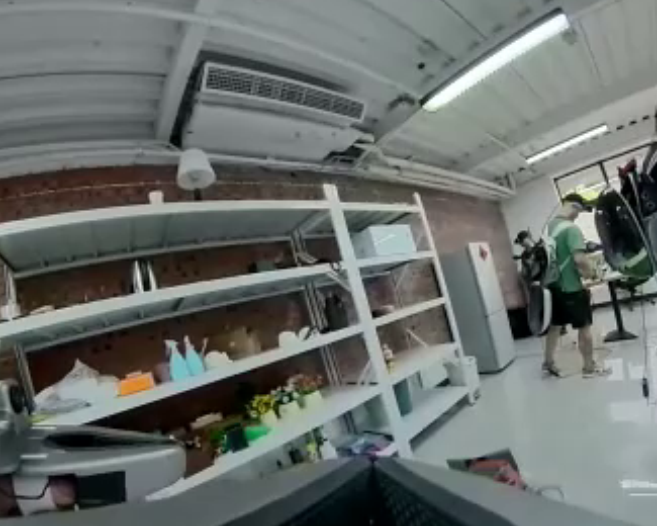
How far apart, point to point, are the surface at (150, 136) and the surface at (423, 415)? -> 2.86 m
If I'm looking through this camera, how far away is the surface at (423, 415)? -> 1.98 m
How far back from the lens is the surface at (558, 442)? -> 1.24 m
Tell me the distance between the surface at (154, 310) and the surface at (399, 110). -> 2.48 m
